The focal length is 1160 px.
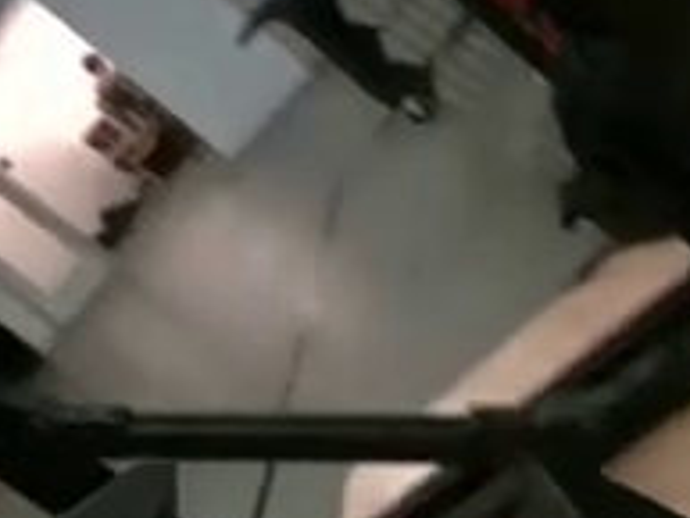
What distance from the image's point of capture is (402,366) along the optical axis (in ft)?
10.255

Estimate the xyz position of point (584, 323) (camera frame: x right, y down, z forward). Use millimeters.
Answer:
(141, 39, 706)

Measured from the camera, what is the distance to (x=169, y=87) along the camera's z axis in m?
5.067

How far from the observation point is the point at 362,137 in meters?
4.834

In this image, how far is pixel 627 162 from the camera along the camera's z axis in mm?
533

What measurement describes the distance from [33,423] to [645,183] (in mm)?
345

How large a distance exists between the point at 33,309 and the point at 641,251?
15.050 ft

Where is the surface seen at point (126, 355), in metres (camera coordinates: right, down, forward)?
(-0.998, 0.439, 5.155)

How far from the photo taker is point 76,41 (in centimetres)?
497.0

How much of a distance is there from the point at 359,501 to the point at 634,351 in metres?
0.250

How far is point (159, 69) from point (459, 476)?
14.986ft

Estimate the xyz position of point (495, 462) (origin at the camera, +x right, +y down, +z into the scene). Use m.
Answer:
(0.077, 0.108, 0.616)

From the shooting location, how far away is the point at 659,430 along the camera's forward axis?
23.29 inches

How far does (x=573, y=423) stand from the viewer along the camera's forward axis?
0.601 m

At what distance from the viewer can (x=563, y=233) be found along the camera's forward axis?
2.881 meters

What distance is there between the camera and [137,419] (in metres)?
0.635

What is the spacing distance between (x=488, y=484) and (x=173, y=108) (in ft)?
15.029
